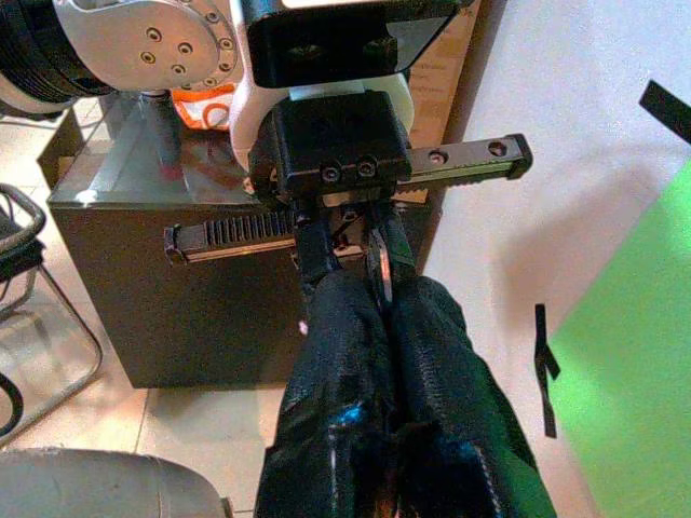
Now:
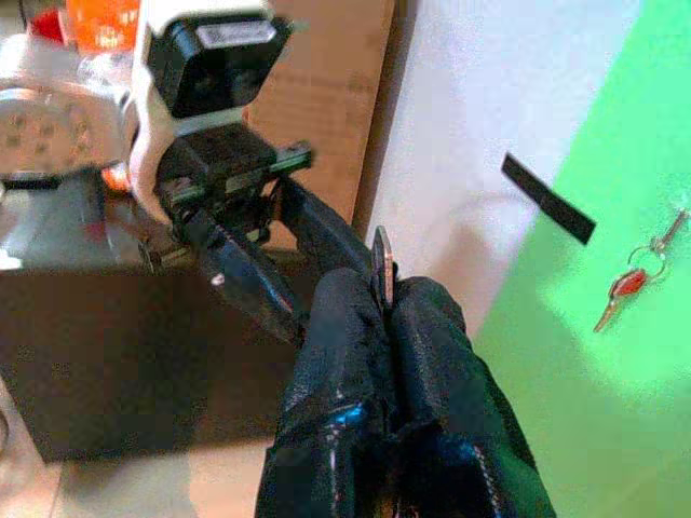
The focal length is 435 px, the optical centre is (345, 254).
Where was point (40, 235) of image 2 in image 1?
[124, 174]
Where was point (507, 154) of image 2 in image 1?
[651, 83]
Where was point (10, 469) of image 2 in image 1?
[105, 388]
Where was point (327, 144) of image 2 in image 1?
[414, 78]
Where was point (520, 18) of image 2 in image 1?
out of view
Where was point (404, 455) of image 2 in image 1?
on the gripper
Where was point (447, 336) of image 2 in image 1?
on the gripper
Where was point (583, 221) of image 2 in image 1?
out of view
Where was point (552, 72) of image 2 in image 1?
out of view
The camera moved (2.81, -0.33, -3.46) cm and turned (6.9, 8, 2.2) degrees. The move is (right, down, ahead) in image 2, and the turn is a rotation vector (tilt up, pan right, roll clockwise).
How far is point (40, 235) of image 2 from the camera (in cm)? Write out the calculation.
Match in image 1: (124, 174)
Lens distortion: small
Without the rotation = (124, 174) rotated by (-6.9, -8, -2.2) degrees = (43, 233)
Shift in x = 43 - 40 = 3 px, too small to triangulate
Depth ≈ 69.0 cm
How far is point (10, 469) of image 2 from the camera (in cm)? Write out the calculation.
Match in image 1: (105, 388)
Lens distortion: small
Without the rotation = (105, 388) rotated by (-6.9, -8, -2.2) degrees = (11, 476)
Shift in y = 476 - 469 = 7 px, too small to triangulate
Depth ≈ 87.1 cm
